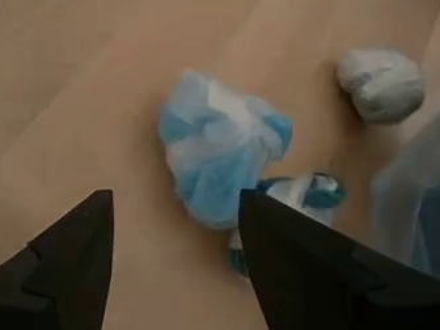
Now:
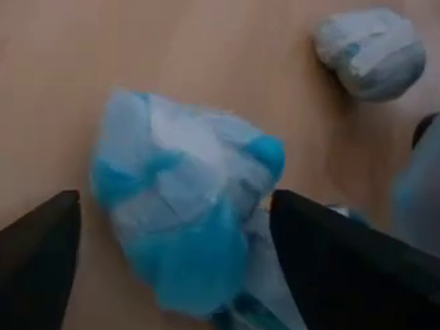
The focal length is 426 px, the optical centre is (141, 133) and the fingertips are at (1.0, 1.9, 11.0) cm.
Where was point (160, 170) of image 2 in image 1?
[208, 122]
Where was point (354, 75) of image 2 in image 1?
[363, 98]
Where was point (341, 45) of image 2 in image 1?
[356, 73]
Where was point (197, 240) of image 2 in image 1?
[224, 169]
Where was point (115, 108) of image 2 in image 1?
[186, 77]
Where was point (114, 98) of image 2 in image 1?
[185, 74]
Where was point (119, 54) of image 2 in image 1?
[190, 48]
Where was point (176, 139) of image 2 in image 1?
[222, 104]
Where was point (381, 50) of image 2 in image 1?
[387, 81]
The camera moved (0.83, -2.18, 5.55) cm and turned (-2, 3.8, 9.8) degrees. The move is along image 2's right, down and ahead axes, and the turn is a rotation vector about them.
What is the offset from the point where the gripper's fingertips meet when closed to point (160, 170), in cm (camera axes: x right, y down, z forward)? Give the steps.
Match in image 1: (208, 122)
Lens distortion: small
With the camera's turn undone = (208, 122) rotated by (2, -3.8, -9.8) degrees = (175, 99)
Shift in y = 99 - 170 = -71 px
Pixels from centre = 99 - 133 = -34 px
Depth = (focal length × move down - pixels from centre × move ahead) / shift = (426 × (-2.18) - (-34) × 5.55) / (-71) = (-928.68 - (-188.7)) / (-71) = -739.98 / (-71) = 10.4 cm
Right of the camera = (x - centre x) × depth / focal length = (160 - 141) × 10.4 / 426 = 0.5 cm
Down from the camera = (y - centre y) × depth / focal length = (170 - 133) × 10.4 / 426 = 0.9 cm
Offset = (right, down, depth) - fingertips = (0.5, 0.9, 10.4) - (1.0, 1.9, 11.0) = (-0.5, -1.0, -0.6) cm
Between the fingers? maybe
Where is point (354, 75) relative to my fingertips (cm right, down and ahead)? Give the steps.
Match in image 1: (363, 98)
Lens distortion: small
With the camera's turn undone = (363, 98) rotated by (2, -3.8, -9.8) degrees = (319, 50)
Shift in x = 319 - 354 = -35 px
Pixels from centre = 319 - 141 = 178 px
Depth = (focal length × move right - pixels from centre × move ahead) / shift = (426 × 0.83 - 178 × 5.55) / (-35) = (353.58 - 987.9) / (-35) = -634.32 / (-35) = 18.1 cm
Right of the camera = (x - centre x) × depth / focal length = (354 - 141) × 18.1 / 426 = 9.1 cm
Down from the camera = (y - centre y) × depth / focal length = (75 - 133) × 18.1 / 426 = -2.5 cm
Offset = (right, down, depth) - fingertips = (9.1, -2.5, 18.1) - (1.0, 1.9, 11.0) = (8.1, -4.4, 7.1) cm
Between the fingers? no
